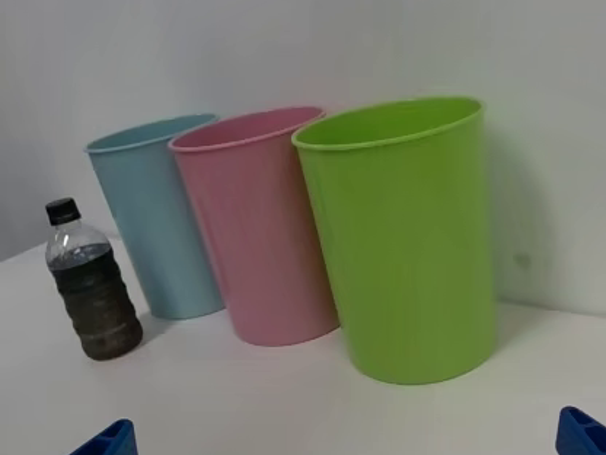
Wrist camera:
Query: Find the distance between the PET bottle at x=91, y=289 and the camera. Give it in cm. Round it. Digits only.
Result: 62
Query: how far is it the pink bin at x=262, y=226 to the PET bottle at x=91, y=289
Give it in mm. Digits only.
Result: 224
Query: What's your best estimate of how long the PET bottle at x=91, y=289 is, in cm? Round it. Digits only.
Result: 19
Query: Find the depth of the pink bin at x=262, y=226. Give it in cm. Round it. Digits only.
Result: 55
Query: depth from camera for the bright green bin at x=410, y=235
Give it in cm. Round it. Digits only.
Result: 45
